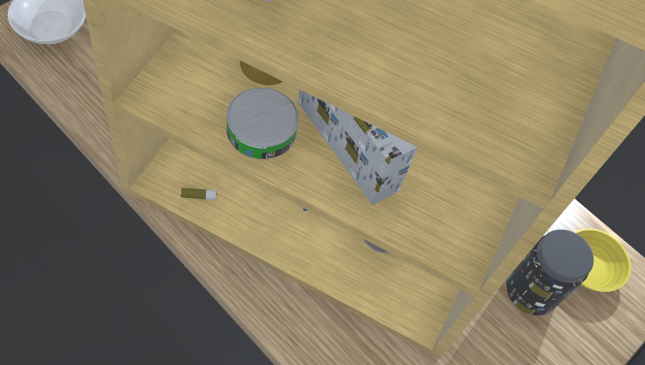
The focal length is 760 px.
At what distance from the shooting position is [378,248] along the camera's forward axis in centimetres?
104.7

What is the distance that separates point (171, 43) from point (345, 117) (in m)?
0.273

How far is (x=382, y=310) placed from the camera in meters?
1.041

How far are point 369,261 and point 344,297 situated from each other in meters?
0.067

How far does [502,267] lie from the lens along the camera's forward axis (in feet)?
2.562

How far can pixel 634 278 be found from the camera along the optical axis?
44.59 inches

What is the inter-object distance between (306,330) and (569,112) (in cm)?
48.2

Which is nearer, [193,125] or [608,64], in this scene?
[608,64]

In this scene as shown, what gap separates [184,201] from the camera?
108.7 cm

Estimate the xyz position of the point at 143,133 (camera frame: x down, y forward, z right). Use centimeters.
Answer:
(-6.7, 103.8, -24.7)

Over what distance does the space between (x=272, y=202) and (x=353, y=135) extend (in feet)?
0.959

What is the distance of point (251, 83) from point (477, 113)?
1.128 feet

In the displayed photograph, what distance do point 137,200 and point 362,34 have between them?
1.651ft

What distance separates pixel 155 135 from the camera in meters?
1.082

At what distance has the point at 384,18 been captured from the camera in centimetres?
75.0

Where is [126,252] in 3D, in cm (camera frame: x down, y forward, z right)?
(17.7, 189.9, -49.6)

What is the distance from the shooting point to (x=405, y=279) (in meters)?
1.069

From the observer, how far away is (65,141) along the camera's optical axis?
2.039 meters

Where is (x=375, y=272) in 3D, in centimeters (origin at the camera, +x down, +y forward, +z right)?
(12.7, 106.8, 7.5)
